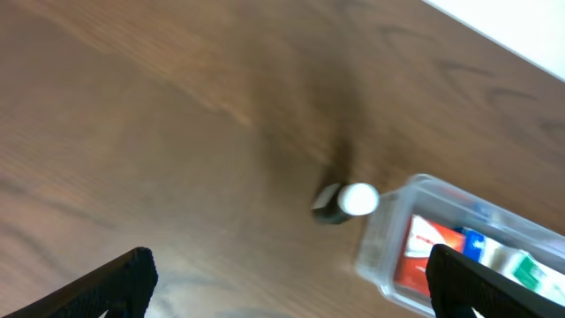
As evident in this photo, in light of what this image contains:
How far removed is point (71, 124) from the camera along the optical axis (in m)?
0.35

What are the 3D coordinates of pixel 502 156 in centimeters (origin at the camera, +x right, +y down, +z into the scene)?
(33.9, -0.4, 44.2)

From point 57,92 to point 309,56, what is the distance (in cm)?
33.3

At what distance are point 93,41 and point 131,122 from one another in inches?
4.87

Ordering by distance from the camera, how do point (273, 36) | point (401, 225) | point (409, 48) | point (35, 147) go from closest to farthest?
point (401, 225), point (35, 147), point (273, 36), point (409, 48)

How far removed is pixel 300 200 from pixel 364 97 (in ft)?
0.59

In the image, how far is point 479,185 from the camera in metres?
0.42

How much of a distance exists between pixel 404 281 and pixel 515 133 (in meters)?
0.32

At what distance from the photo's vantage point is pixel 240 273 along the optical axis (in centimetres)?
34.2

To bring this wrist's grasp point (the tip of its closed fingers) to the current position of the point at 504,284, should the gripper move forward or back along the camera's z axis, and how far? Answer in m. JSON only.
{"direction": "back", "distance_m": 0.029}

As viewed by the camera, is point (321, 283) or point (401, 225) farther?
point (321, 283)

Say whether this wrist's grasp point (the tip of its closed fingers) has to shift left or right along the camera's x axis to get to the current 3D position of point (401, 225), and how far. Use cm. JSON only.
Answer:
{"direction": "right", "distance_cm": 12.0}

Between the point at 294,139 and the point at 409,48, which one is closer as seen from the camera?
the point at 294,139

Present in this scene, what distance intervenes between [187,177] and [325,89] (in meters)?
0.23

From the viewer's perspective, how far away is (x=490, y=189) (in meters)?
0.42

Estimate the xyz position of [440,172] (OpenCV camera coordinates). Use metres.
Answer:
(0.228, 0.019, 0.417)

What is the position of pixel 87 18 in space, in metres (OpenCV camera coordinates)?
(-0.264, -0.189, 0.379)

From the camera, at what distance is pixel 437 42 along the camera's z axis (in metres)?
0.47

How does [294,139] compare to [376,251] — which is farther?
[294,139]

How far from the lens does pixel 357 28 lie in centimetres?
44.9

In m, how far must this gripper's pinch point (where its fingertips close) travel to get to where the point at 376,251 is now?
0.25

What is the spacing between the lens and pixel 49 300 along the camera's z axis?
2.41 inches

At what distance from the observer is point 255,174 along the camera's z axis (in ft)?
1.22

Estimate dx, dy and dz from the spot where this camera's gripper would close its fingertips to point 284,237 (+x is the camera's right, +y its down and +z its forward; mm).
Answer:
(0, 64, 265)

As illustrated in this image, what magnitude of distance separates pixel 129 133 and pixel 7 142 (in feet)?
0.43

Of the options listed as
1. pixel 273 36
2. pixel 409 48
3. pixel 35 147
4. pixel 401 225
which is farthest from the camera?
pixel 409 48

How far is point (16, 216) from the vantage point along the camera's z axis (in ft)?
1.03
